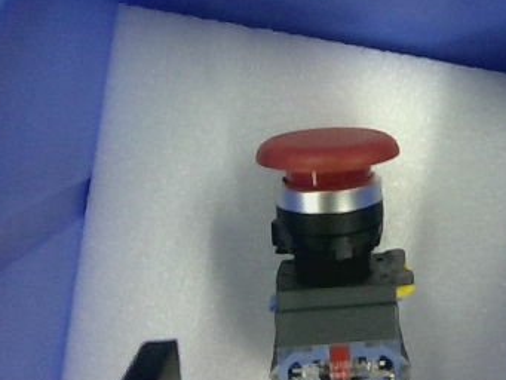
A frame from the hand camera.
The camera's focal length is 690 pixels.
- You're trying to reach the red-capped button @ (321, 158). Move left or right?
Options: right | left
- left
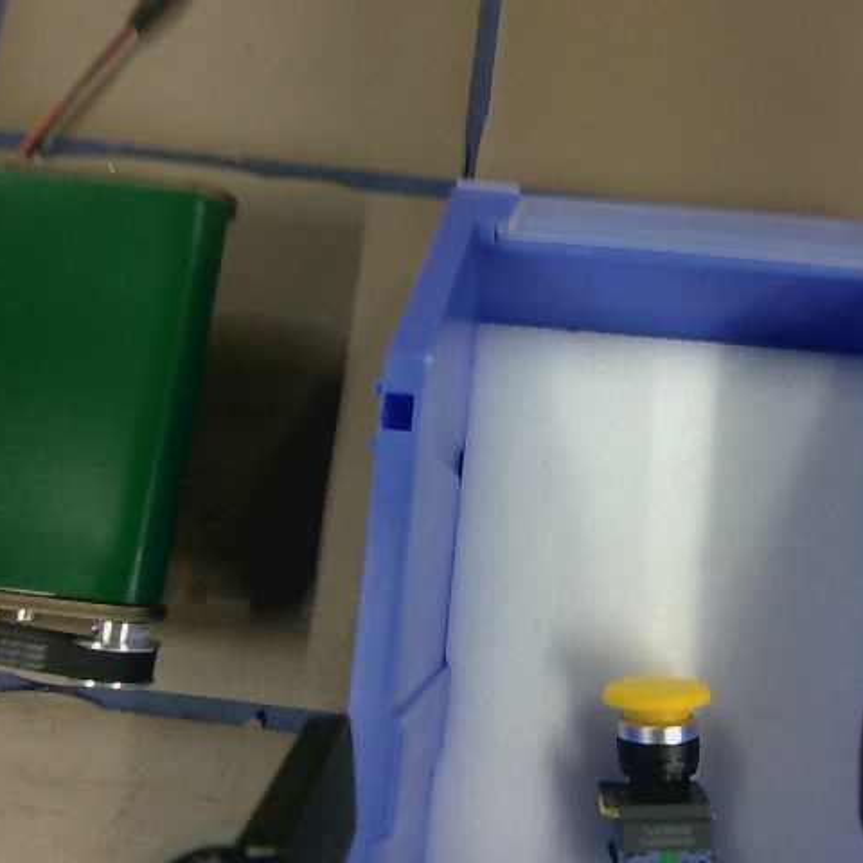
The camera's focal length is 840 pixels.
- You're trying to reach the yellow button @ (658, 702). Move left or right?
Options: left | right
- right
